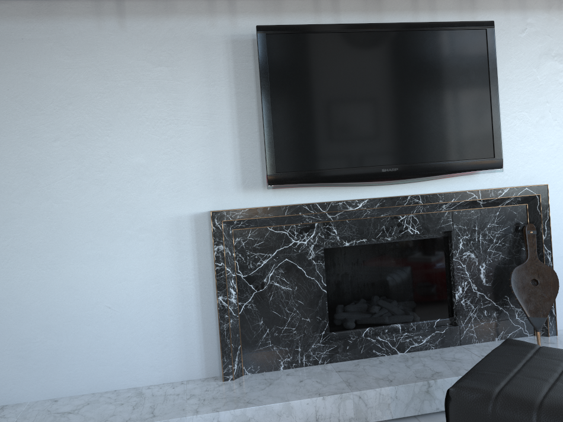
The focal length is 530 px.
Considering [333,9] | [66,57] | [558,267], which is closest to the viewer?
[66,57]

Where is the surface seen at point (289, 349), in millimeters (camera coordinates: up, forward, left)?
(-644, 2479, -38)

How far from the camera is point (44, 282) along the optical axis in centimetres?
231

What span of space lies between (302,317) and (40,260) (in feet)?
3.93

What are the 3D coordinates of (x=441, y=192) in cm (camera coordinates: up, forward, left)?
(9, 253, -77)

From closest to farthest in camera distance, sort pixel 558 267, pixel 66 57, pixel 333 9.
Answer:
1. pixel 66 57
2. pixel 333 9
3. pixel 558 267

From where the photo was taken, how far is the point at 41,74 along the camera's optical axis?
7.44ft

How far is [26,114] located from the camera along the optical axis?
2.27 metres

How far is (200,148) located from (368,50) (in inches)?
35.3

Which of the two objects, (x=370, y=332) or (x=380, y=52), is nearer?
(x=380, y=52)

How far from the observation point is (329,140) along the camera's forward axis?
2380 millimetres

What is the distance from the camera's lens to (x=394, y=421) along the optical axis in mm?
2227

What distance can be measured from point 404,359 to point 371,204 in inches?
29.4

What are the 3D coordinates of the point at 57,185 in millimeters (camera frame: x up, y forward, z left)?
(111, 2304, 979)

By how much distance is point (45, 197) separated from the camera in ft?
7.54

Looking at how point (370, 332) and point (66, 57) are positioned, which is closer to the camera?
point (66, 57)

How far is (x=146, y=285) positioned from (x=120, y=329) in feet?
0.74

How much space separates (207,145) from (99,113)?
49cm

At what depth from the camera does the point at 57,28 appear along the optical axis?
7.45 feet

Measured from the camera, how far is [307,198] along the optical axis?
2496 millimetres

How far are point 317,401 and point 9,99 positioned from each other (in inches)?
71.6

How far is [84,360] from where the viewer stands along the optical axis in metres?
2.36

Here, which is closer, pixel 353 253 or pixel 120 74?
pixel 120 74
